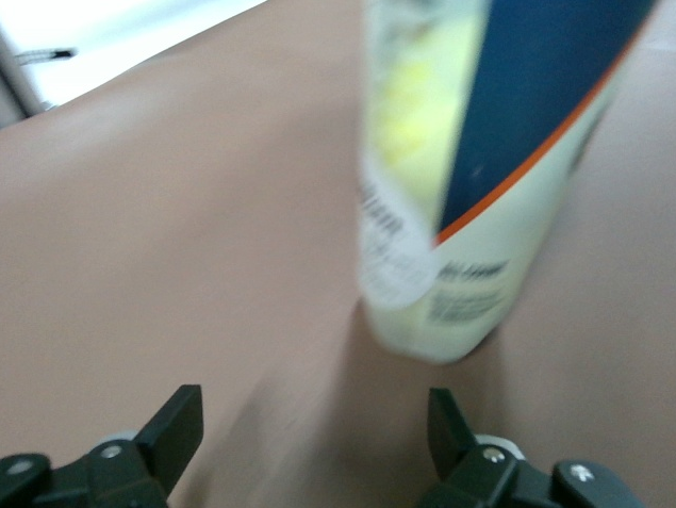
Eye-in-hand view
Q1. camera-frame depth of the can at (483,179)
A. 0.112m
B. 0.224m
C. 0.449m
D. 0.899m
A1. A.

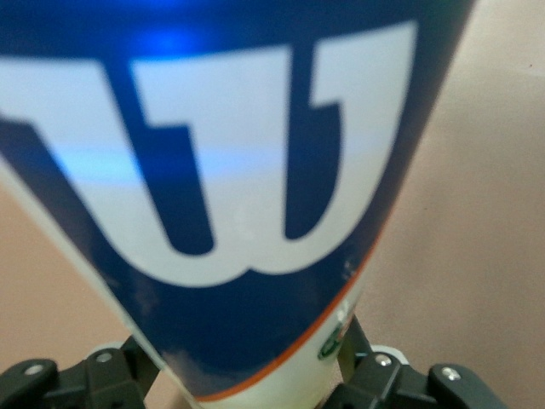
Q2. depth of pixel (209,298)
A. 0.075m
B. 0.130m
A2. A.

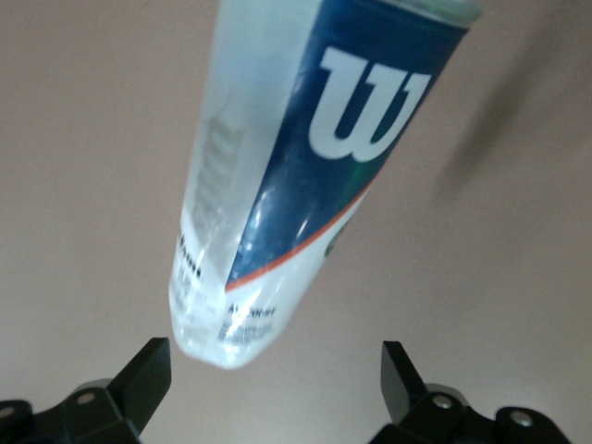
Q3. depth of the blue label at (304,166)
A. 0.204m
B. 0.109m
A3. B.

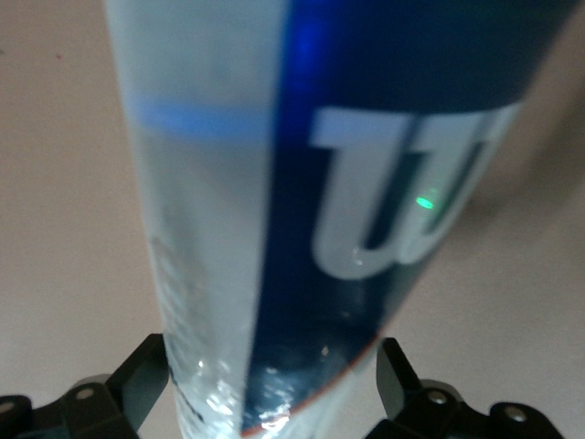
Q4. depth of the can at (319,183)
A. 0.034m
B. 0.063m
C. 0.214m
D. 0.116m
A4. D.

